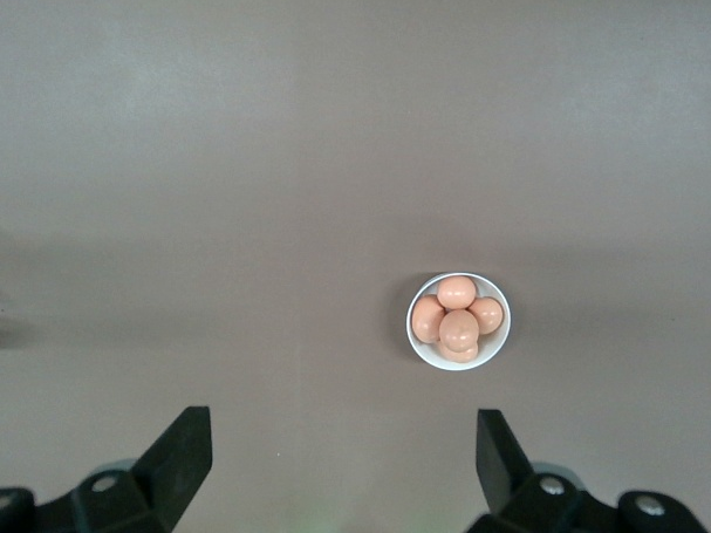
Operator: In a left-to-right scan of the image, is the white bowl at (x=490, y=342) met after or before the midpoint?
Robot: after
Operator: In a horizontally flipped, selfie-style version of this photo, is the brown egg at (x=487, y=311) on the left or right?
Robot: left
